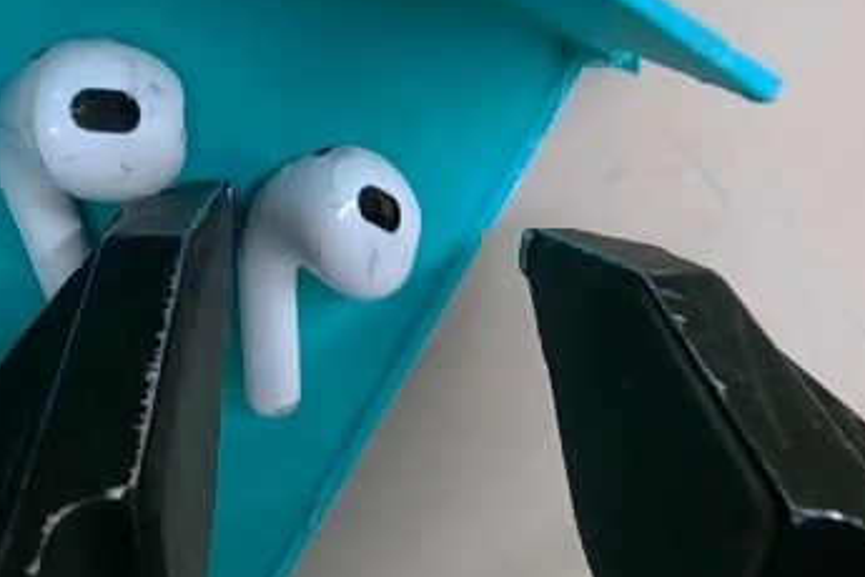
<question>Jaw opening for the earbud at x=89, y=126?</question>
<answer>Close to 20 mm.</answer>
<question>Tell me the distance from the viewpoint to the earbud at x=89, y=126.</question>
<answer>Roughly 89 mm from the viewpoint.</answer>
